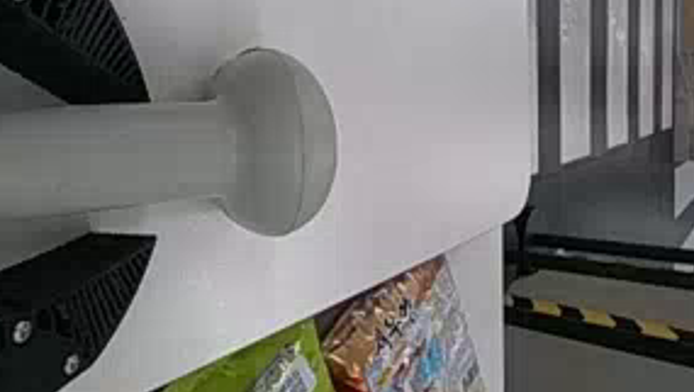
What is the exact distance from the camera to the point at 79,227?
182 mm

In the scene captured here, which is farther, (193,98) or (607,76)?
(607,76)

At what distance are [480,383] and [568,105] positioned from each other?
9.148 ft

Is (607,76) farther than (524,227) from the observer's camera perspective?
Yes

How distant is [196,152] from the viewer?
0.596 feet

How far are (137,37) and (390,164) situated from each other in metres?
0.181

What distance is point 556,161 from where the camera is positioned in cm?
285.1

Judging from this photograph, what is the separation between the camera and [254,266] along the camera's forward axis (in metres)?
0.254

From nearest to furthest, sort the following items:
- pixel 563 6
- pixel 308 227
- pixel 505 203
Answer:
1. pixel 308 227
2. pixel 505 203
3. pixel 563 6

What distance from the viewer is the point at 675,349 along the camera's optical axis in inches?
47.97

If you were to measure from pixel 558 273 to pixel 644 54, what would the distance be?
280.8 centimetres

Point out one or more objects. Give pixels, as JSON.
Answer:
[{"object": "scanner", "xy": [281, 147]}]

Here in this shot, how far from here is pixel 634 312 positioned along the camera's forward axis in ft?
6.917

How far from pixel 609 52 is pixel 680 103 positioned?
2.641m

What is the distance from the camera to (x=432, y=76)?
0.365m

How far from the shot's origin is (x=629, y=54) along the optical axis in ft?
12.980

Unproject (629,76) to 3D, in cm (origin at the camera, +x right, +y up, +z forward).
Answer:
(208.4, 89.1, 399.0)

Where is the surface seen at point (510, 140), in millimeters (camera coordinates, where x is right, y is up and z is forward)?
(143, 50, 473)
